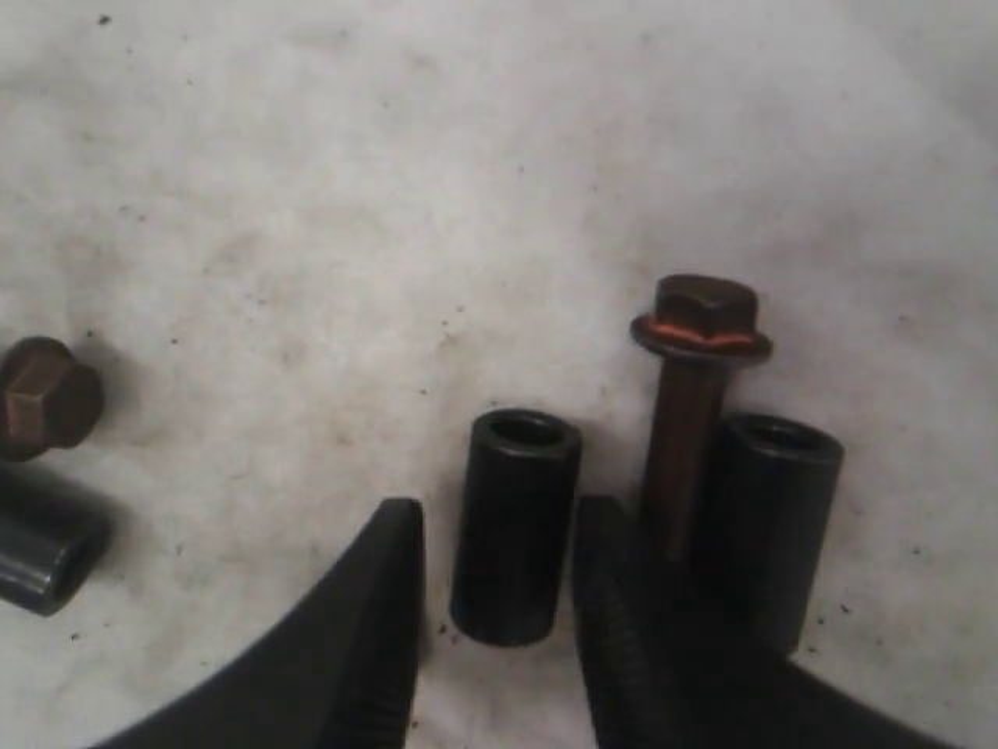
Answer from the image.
[request] Sweeping the gripper from the image's right edge toward its left edge, which object does it meet first, the black sleeve at pixel (x=515, y=470) or the rusty bolt at pixel (x=690, y=409)?
[reply] the rusty bolt
[request] Sweeping across the image from its left edge, which of the rusty bolt at pixel (x=690, y=409) or the black sleeve at pixel (x=515, y=470) would the gripper draw level with first?
[reply] the black sleeve
